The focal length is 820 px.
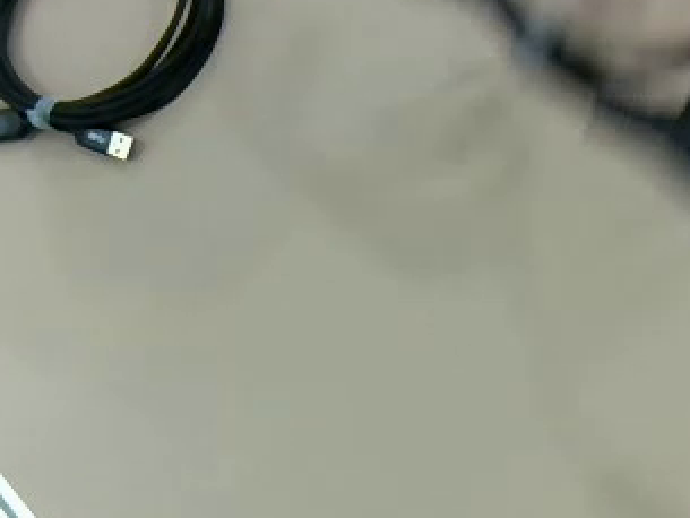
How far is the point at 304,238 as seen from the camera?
0.404 metres

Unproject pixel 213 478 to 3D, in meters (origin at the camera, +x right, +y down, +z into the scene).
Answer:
(-0.064, 0.105, 0.381)

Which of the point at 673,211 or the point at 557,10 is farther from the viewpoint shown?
the point at 557,10

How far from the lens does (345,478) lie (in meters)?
0.375

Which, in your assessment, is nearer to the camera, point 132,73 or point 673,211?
point 673,211

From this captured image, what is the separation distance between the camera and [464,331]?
385 millimetres

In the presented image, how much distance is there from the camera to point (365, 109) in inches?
16.40

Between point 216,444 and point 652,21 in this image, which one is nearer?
point 216,444

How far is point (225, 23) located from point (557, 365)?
25.3 centimetres

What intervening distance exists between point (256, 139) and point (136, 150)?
6.5cm

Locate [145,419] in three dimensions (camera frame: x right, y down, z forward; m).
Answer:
(-0.099, 0.078, 0.392)

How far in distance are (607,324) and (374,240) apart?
0.120 metres

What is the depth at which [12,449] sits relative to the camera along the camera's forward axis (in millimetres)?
395

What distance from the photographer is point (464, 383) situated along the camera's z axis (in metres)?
0.380

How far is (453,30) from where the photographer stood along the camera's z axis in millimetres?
422

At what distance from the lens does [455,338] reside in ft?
1.264

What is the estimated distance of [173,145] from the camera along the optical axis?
0.423 meters

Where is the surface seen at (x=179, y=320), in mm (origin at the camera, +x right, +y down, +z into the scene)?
(-82, 29, 401)

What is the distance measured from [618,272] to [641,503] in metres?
0.112

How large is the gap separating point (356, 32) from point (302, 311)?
6.00 inches

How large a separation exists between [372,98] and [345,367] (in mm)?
139
